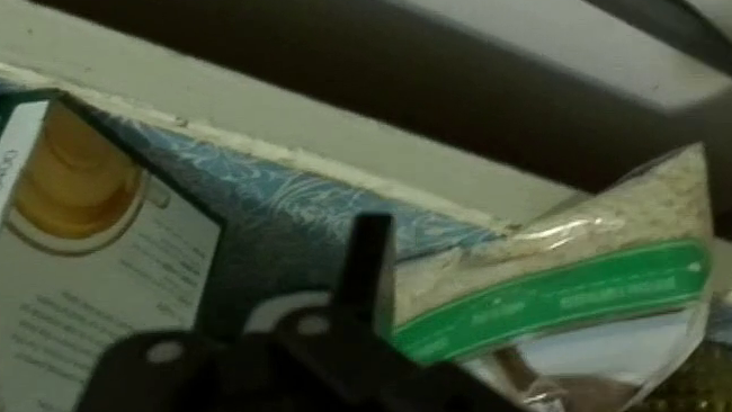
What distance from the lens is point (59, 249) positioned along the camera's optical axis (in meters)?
0.22

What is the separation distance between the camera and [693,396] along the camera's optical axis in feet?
1.04

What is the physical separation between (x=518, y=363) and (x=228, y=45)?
19.3 centimetres

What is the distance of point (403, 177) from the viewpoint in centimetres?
24.8

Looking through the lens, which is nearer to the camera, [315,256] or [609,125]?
[315,256]

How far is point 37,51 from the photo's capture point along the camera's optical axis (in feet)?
0.73

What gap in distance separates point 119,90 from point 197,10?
0.401 ft

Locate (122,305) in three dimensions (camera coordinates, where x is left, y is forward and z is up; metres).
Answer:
(0.066, 0.239, -0.027)

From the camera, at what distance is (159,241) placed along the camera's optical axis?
253 millimetres

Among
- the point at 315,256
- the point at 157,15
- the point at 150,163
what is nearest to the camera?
the point at 150,163

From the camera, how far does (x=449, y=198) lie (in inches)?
9.87

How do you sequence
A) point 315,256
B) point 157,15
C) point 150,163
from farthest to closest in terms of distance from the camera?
point 157,15
point 315,256
point 150,163

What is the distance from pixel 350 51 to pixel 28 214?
16.5cm

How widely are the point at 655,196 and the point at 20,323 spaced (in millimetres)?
176

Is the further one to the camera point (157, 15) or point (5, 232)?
point (157, 15)

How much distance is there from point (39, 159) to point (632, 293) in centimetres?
16.3

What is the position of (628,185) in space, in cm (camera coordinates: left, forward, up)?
(-8.2, 25.2, 0.6)

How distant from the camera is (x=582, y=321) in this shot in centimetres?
23.4

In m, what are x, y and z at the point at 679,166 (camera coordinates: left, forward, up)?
(-0.098, 0.249, 0.012)

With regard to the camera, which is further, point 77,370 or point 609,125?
point 609,125

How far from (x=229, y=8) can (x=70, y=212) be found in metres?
0.14

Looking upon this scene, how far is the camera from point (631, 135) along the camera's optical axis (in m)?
0.36

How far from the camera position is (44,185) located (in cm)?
22.0
